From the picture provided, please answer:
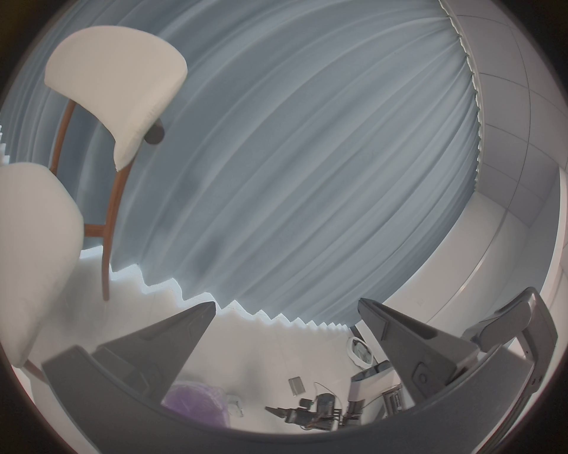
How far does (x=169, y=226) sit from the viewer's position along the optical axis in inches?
16.68

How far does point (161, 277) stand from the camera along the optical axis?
0.566 metres

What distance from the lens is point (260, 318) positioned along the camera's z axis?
96.0 centimetres

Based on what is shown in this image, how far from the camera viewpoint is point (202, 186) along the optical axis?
388 millimetres

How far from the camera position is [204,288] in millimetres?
725

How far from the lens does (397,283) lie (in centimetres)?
137.9

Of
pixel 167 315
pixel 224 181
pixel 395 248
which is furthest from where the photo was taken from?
pixel 395 248

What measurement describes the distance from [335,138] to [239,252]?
1.943 feet

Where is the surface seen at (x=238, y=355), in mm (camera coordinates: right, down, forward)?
(-237, 665, 631)

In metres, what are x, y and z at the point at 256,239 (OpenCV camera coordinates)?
(-0.120, 0.049, 0.654)

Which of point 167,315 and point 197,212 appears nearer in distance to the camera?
point 197,212

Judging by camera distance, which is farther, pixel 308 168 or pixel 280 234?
pixel 280 234

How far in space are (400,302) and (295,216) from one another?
6.229 ft

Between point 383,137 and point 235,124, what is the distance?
586 millimetres

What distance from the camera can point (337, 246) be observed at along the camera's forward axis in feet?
2.429

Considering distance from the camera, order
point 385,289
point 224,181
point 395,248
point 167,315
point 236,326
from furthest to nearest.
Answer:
point 385,289 > point 395,248 > point 236,326 > point 167,315 > point 224,181

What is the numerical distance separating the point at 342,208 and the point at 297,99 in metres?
0.460

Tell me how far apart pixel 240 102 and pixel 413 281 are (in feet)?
7.545

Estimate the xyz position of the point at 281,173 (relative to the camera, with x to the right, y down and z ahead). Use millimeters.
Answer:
(-10, -181, 489)

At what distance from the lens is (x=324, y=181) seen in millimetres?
588

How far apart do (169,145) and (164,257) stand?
0.403 metres

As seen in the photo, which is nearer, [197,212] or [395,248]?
[197,212]

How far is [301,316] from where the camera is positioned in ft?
3.580
